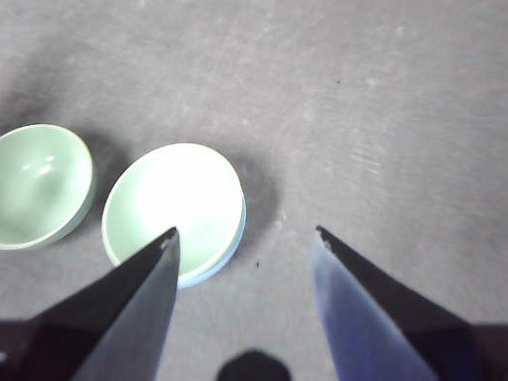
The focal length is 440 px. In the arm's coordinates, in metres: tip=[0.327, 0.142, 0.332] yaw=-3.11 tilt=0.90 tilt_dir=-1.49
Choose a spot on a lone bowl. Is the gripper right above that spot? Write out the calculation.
Lone bowl: pixel (25, 185)
Where the gripper would land: (264, 353)
Error right in the image ≈ -0.264 m
Error up in the image ≈ 0.171 m
Image right, in the arm's axes = (cos(yaw), sin(yaw)) = (cos(-3.11), sin(-3.11)) = (-1.000, -0.032)
Image up, in the arm's axes = (-sin(yaw), cos(yaw)) = (0.032, -1.000)
Move = error right × image right + error up × image up = -0.264 × (-1.000, -0.032) + 0.171 × (0.032, -1.000) = (0.269, -0.163) m
Goal = tip + move = (0.327, 0.142) + (0.269, -0.163) = (0.596, -0.021) m
Distance to move = √(0.269² + (-0.163)²) = 0.315 m
Lined up (within 0.02 m)? 0.315 ≥ 0.02, so no
